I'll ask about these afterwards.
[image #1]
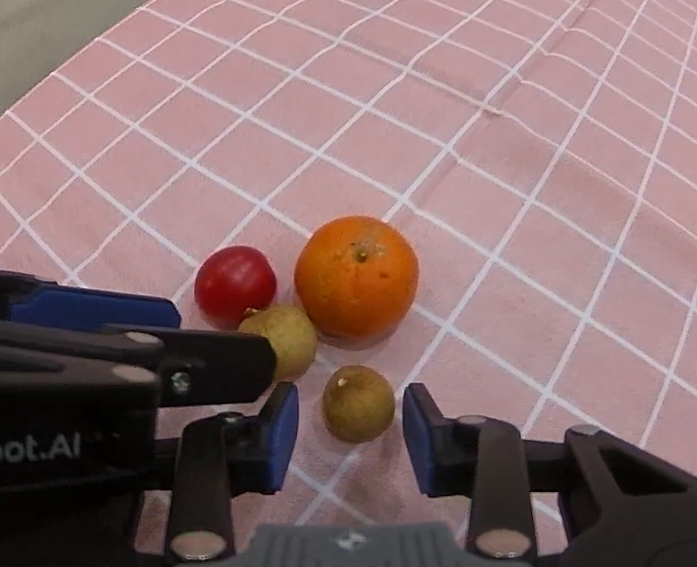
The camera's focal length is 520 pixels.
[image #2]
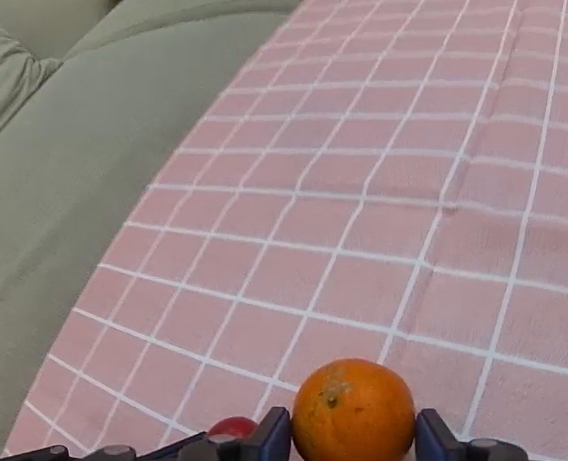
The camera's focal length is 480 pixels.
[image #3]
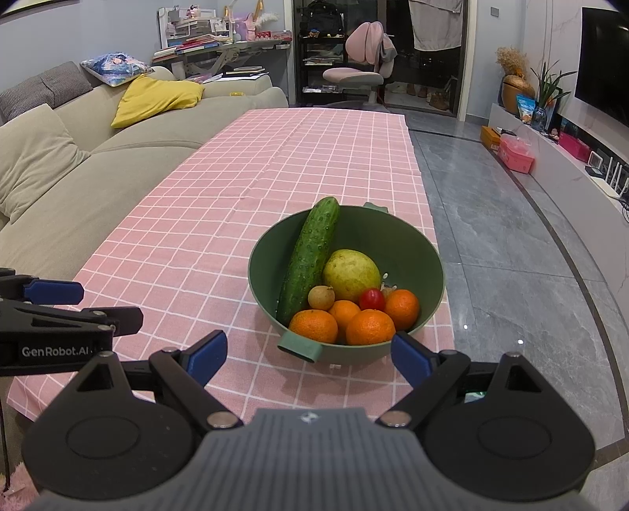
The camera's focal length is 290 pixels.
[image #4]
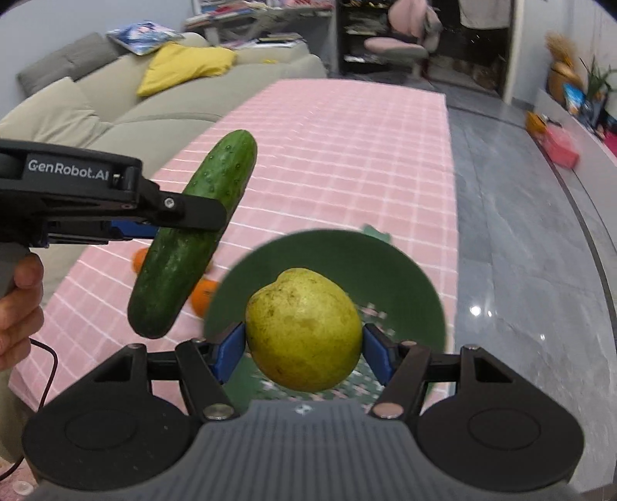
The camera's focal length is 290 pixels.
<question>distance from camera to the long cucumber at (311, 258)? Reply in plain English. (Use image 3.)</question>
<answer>The long cucumber at (311, 258) sits 12 in from the camera.</answer>
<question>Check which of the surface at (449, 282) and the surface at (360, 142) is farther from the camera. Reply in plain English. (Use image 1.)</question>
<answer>When the surface at (449, 282) and the surface at (360, 142) are compared by camera distance, the farther is the surface at (360, 142).</answer>
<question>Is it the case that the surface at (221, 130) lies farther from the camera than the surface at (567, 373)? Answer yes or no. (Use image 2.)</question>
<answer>Yes.</answer>
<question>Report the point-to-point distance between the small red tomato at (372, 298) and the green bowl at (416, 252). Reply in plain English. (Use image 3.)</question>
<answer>distance from the small red tomato at (372, 298) to the green bowl at (416, 252) is roughly 3 in</answer>
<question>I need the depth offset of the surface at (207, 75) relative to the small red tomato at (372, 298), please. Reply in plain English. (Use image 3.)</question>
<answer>The depth of the surface at (207, 75) exceeds that of the small red tomato at (372, 298) by 48 in.</answer>
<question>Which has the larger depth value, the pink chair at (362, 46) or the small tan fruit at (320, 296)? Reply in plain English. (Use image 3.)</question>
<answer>Depth comparison of the pink chair at (362, 46) and the small tan fruit at (320, 296): the farther is the pink chair.</answer>
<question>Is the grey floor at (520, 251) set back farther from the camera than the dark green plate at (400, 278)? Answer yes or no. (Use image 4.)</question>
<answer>Yes.</answer>
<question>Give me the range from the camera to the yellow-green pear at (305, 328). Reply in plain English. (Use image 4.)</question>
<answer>The depth of the yellow-green pear at (305, 328) is 4 in.</answer>
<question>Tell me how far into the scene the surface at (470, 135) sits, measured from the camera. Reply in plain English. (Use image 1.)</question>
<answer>From the lens, the surface at (470, 135) is about 10 in away.</answer>
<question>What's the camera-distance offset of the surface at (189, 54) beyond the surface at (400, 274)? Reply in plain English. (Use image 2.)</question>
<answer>The distance from the camera to the surface at (189, 54) exceeds that to the surface at (400, 274) by 14 in.</answer>
